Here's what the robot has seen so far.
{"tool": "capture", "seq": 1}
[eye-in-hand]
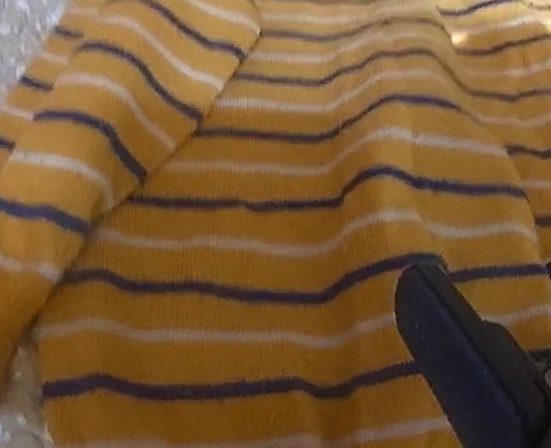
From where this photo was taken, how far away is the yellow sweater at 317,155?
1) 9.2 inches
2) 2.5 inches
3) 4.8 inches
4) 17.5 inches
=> 1
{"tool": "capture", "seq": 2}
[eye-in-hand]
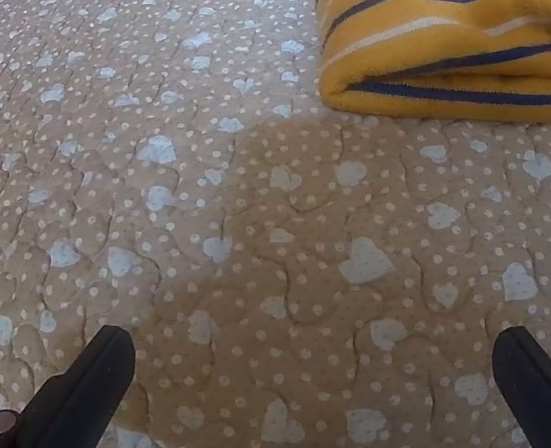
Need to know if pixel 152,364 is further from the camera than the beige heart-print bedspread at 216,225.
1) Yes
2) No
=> 2
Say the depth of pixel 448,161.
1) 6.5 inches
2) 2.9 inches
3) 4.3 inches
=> 1
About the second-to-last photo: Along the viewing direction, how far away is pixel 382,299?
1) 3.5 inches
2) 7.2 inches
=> 2
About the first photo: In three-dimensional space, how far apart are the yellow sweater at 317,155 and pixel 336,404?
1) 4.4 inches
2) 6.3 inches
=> 1
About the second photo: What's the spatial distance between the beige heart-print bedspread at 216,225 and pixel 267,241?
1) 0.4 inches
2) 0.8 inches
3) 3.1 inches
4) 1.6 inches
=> 2
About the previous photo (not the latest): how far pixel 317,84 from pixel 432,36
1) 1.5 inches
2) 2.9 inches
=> 2
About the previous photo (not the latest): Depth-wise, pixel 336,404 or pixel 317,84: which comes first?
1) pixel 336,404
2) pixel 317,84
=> 1
